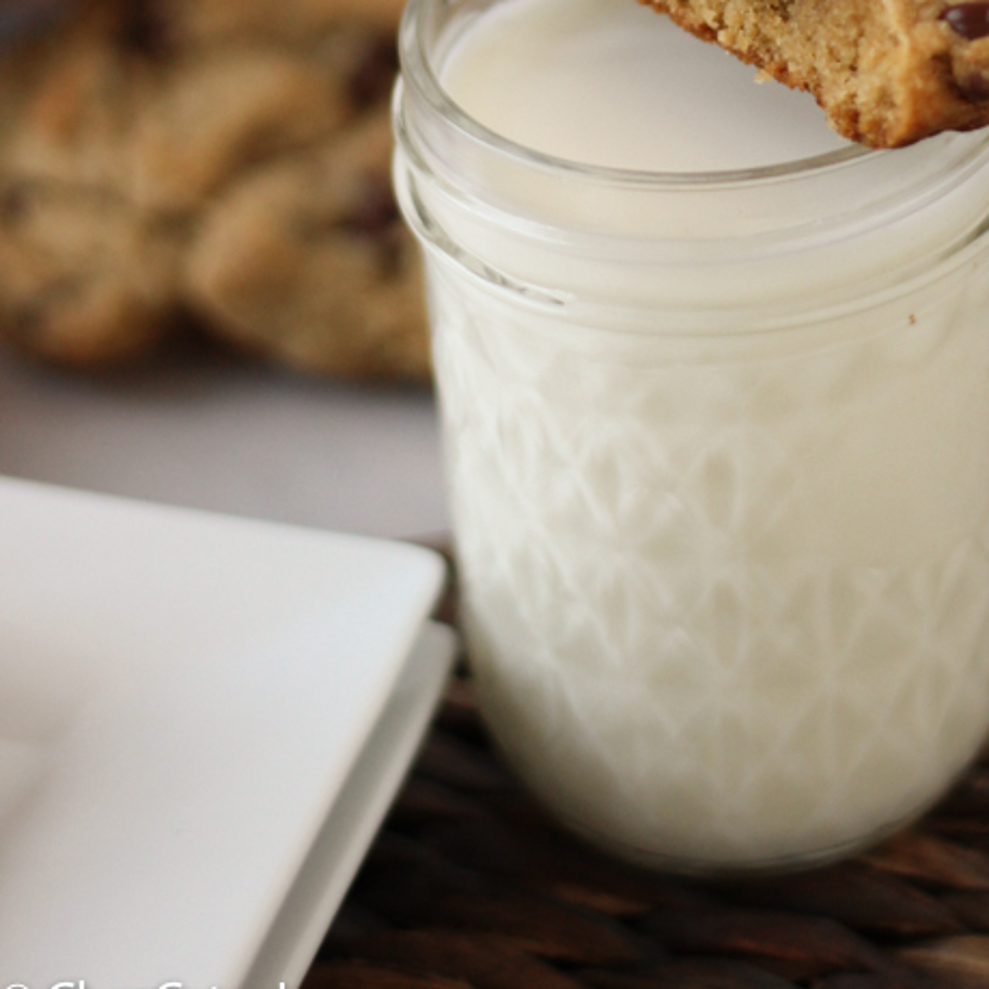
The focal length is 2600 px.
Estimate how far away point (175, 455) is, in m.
0.387
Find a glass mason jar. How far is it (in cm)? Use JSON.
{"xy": [720, 460], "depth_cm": 27.1}
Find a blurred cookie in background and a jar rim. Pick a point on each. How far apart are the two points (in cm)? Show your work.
Blurred cookie in background: pixel (315, 261), depth ≈ 38.1 cm
Jar rim: pixel (453, 115), depth ≈ 26.9 cm
Gap across the image ≈ 3.5 cm
Depth gap = 38.1 - 26.9 = 11.2 cm
Total distance = sqrt(gap across the image^2 + depth gap^2) = sqrt(3.5^2 + 11.2^2) = 11.7 cm
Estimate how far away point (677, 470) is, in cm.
27.2
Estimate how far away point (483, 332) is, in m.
0.280
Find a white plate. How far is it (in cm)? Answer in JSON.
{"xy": [354, 819], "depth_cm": 28.5}
